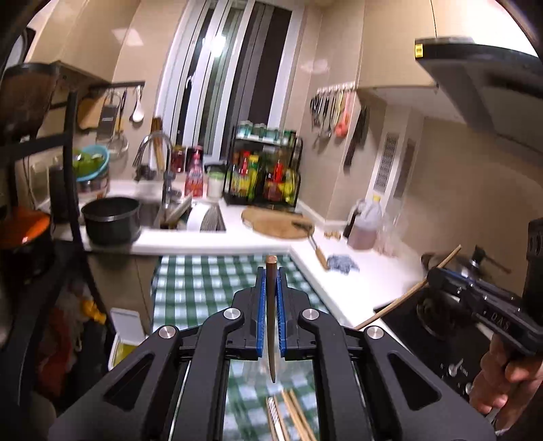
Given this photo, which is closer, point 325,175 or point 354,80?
point 354,80

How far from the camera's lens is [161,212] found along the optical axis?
0.904 meters

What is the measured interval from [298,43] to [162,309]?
154.7 centimetres

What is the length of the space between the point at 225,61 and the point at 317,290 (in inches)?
51.34

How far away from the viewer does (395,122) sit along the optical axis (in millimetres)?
780

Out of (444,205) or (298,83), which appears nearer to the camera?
(444,205)

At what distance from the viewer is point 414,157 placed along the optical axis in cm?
81.7

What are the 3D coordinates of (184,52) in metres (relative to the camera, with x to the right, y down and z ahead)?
(-0.532, -1.020, 0.872)

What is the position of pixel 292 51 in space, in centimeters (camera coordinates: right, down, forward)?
(12.8, -109.3, 101.7)

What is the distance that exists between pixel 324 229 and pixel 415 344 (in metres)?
0.675

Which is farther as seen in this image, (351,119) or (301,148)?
(301,148)

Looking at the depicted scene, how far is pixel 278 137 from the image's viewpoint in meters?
1.071

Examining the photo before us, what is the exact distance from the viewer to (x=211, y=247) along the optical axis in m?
0.703

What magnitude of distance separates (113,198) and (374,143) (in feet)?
3.789

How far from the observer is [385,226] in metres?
0.840

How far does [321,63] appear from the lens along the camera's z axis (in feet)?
3.106

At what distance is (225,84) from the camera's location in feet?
3.406

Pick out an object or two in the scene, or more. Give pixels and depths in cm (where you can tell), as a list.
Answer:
- brown chopstick (270, 319)
- green checked cloth (204, 288): 56.5 cm
